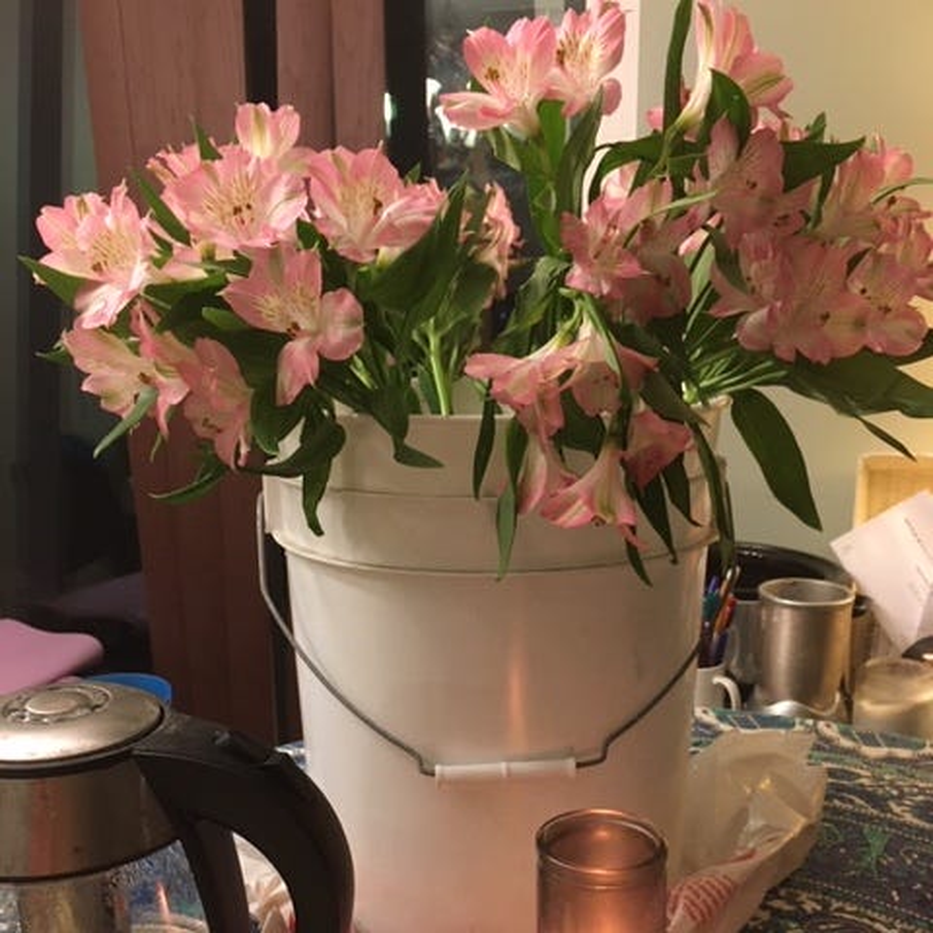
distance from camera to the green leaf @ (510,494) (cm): 107
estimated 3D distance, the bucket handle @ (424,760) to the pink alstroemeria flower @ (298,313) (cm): 30
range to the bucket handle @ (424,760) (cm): 114
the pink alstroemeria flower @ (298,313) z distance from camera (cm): 102
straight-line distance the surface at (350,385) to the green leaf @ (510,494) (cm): 11
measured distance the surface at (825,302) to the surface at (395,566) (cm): 30
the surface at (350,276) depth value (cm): 106
